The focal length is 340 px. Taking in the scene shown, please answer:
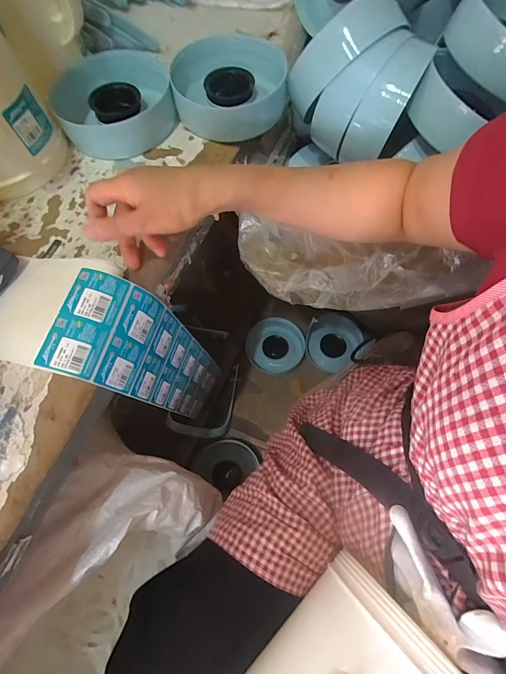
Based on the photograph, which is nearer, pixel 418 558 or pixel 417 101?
pixel 418 558

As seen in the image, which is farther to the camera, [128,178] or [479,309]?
[128,178]

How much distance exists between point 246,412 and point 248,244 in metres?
0.498

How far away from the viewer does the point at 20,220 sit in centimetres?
43.1

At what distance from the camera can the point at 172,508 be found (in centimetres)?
45.3

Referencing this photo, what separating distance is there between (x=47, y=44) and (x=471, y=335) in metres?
0.620

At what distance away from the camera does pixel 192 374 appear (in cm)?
57.2

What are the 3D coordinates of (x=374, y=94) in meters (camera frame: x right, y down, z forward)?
(0.150, -0.298, 0.422)

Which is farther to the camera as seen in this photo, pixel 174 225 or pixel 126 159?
pixel 126 159

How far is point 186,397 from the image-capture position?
593mm

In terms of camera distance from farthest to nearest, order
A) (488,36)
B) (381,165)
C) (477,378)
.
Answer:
(488,36)
(381,165)
(477,378)

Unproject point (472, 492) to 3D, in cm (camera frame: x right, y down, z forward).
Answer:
(12.5, 8.9, 19.7)

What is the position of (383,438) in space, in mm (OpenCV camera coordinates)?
(144, 112, 378)

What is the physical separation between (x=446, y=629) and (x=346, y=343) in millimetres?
696

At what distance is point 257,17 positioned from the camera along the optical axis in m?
0.603

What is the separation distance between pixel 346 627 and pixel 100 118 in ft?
2.331

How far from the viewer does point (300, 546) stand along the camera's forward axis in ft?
1.261

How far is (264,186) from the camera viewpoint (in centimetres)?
32.0

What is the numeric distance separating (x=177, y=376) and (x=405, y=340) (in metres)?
0.367

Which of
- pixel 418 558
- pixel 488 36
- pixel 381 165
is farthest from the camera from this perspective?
pixel 488 36

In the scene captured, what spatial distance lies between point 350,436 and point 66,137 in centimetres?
54.3

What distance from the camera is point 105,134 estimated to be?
44.7cm

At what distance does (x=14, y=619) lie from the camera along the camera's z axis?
0.361 m
